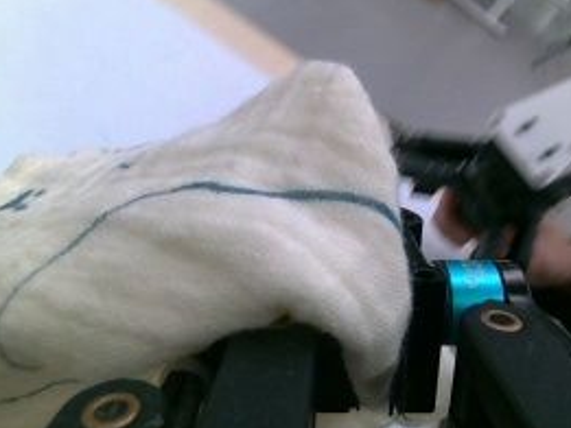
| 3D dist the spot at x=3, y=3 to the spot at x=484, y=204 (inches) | 16.8 |
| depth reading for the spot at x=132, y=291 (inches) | 2.9 |
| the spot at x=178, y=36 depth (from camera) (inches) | 19.5 |
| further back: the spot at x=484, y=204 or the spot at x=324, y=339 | spot at x=484, y=204 |
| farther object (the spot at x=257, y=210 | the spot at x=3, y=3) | spot at x=3, y=3 |
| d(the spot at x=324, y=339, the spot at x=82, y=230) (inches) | 1.8 |
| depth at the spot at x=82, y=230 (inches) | 3.2 |
